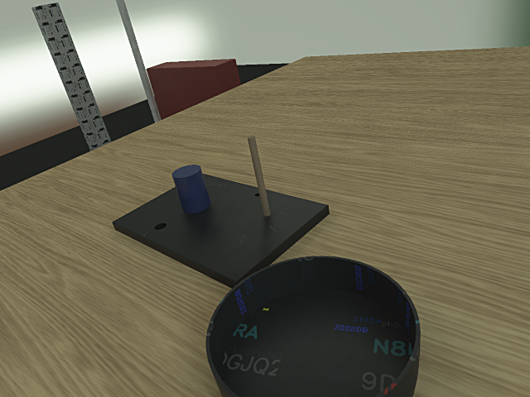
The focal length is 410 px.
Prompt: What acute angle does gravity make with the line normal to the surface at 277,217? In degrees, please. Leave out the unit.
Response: 0

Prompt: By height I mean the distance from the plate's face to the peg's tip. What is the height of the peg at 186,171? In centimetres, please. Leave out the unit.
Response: 3

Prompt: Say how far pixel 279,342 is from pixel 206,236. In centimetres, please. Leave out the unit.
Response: 12

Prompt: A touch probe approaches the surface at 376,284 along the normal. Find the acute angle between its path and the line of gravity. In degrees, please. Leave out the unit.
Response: 88

